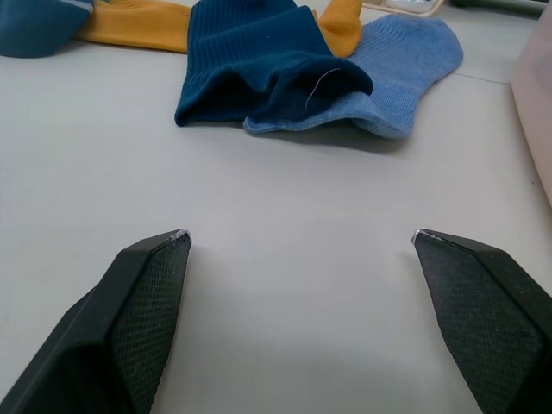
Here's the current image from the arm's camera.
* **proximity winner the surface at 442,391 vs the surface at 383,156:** The surface at 442,391
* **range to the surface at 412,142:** 16.1 centimeters
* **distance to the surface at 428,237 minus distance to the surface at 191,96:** -5.5 centimeters
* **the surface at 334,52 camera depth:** 21.5 centimeters
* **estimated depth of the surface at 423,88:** 19.6 centimeters
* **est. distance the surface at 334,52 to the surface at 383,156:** 10.1 centimeters
